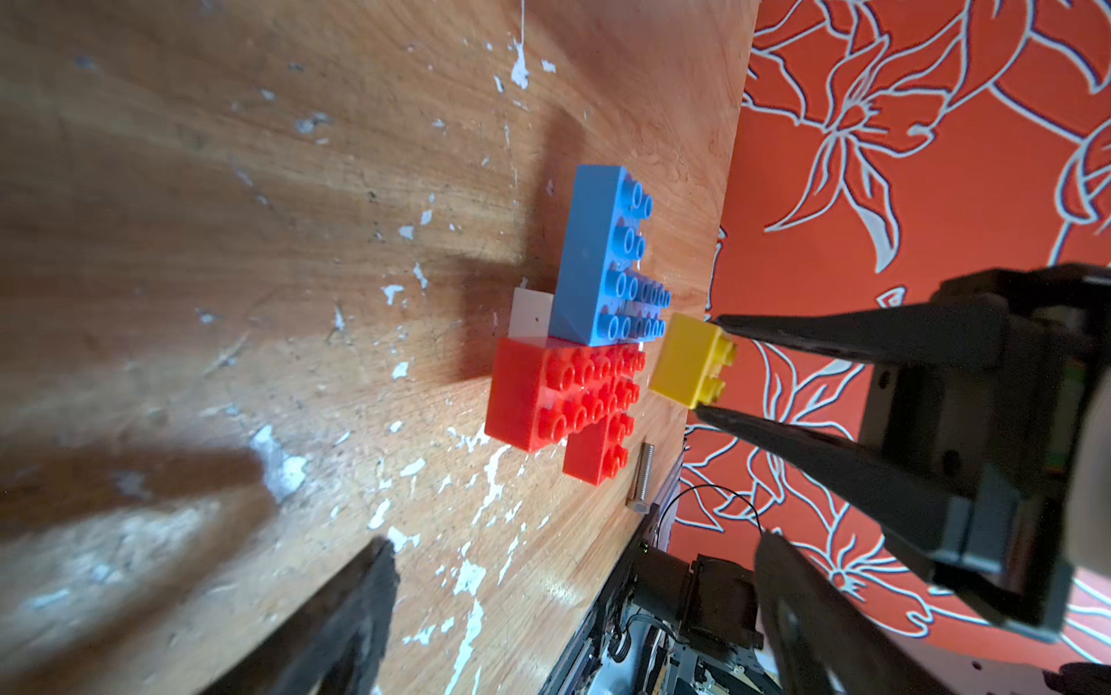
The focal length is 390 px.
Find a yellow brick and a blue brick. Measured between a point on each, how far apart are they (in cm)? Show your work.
Yellow brick: at (696, 351), depth ≈ 16.6 cm
Blue brick: at (607, 305), depth ≈ 15.6 cm
Difference in the image plane ≈ 4.3 cm
Depth difference = 16.6 − 15.6 = 1.0 cm
Total distance = √(difference in the image plane² + depth difference²) = √(4.3² + 1.0²) = 4.4 cm
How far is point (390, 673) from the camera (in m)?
0.14
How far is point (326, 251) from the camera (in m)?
0.09
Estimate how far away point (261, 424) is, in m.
0.09
